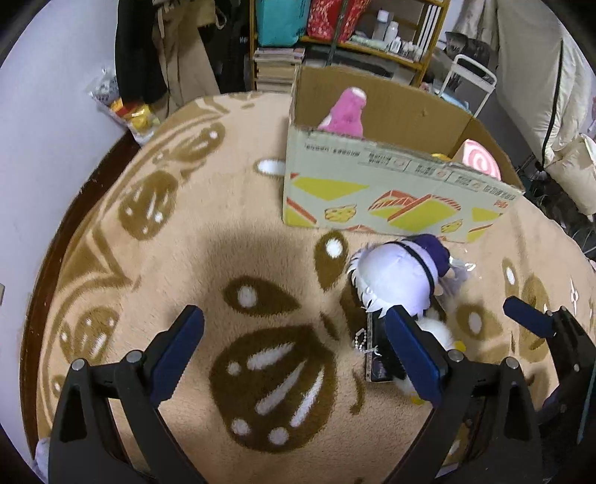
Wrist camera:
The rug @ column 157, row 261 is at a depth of 8.0 inches.
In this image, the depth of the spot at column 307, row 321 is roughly 7.3 inches.
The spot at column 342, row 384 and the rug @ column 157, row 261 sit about 8.3 inches from each other.
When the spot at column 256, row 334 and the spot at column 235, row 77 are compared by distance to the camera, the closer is the spot at column 256, row 334.
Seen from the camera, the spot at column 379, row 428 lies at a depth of 5.8 inches.
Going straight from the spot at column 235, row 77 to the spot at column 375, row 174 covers 39.3 inches.
